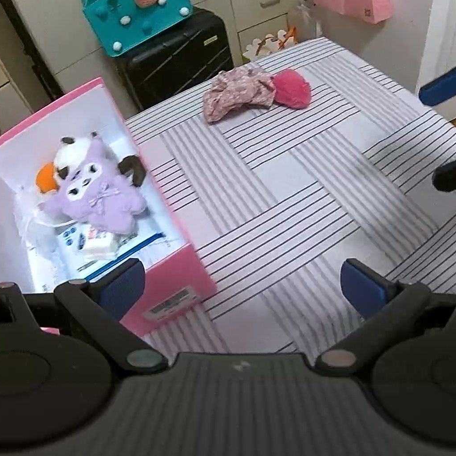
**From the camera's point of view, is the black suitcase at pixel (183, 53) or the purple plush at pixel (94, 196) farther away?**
The black suitcase is more distant.

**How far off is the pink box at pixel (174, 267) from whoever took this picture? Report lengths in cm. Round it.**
I'd say 23 cm.

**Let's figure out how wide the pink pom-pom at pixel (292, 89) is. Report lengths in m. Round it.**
Approximately 0.05 m.

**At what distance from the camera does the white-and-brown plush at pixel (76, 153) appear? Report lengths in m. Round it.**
Roughly 0.36 m.

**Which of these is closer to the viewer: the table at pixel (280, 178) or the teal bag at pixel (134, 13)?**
The table is nearer.

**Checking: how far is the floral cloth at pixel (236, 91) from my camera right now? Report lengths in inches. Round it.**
The camera is 16 in from the floral cloth at pixel (236, 91).

